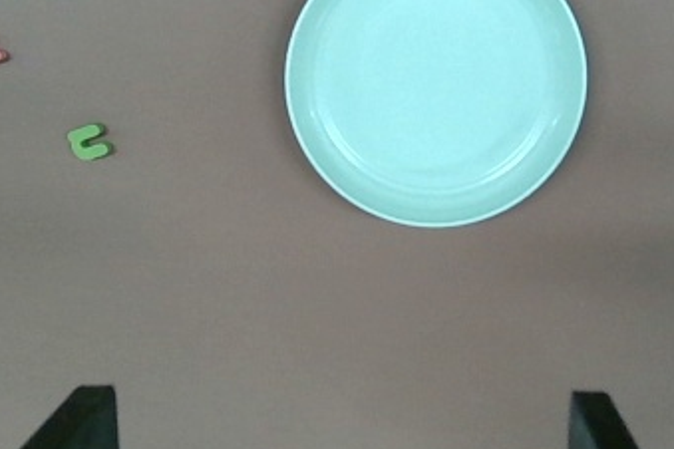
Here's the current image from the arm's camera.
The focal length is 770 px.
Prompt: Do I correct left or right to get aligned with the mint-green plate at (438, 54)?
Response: right

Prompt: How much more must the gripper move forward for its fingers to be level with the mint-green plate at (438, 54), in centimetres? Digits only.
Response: 36.7

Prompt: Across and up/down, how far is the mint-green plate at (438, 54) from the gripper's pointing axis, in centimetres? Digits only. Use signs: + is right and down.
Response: [4.0, -6.7]

